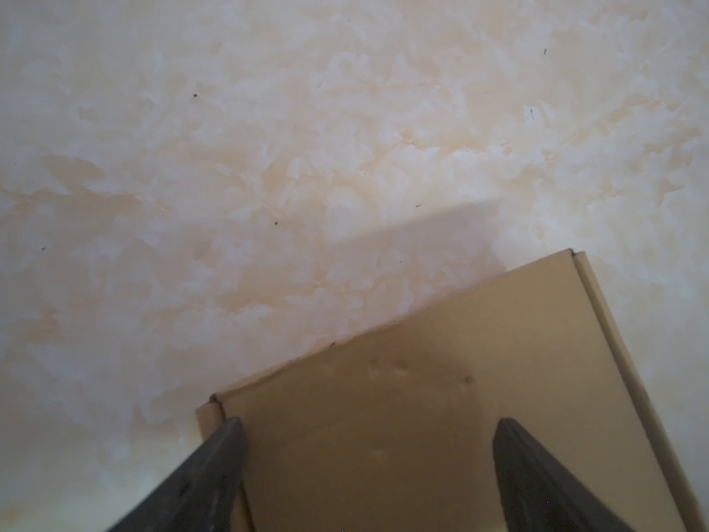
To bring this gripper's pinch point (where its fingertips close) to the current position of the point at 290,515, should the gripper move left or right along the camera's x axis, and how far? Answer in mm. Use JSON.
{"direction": "left", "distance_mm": 24}

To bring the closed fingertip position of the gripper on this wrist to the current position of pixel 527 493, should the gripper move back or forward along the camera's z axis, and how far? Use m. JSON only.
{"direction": "back", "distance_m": 0.020}

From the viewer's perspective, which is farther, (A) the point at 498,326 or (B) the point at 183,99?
(B) the point at 183,99

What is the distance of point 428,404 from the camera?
0.348 feet

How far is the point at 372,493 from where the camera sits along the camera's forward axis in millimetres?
100

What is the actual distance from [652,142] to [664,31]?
0.09 m

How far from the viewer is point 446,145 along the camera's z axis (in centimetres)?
17.8

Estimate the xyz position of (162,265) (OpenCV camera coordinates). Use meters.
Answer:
(-0.095, 0.000, 0.154)

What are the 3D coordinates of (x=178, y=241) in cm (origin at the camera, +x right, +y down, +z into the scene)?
(-8.9, -1.1, 15.7)

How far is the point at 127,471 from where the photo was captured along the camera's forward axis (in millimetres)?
139

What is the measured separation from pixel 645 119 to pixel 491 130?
115mm

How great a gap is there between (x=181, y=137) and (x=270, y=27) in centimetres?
8.2

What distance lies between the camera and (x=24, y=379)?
0.14 meters

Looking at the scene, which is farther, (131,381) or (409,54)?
(409,54)

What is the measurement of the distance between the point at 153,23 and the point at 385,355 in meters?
0.21

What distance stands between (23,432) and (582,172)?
1.048 feet

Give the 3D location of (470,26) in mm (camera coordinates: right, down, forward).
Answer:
(77, -149, 194)

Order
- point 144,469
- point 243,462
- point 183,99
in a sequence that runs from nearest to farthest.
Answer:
point 243,462
point 144,469
point 183,99

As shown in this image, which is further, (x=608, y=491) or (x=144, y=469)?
(x=144, y=469)

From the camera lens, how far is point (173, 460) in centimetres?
14.1

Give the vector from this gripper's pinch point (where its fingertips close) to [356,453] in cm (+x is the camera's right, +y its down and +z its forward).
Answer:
(-0.3, 0.9, 0.7)

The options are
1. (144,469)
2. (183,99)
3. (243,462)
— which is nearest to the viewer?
(243,462)

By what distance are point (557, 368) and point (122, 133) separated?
231mm

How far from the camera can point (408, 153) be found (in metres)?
0.18

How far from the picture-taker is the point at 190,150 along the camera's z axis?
0.540 feet

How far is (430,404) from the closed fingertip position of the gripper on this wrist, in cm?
2.7

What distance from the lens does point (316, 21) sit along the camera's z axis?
0.605 feet
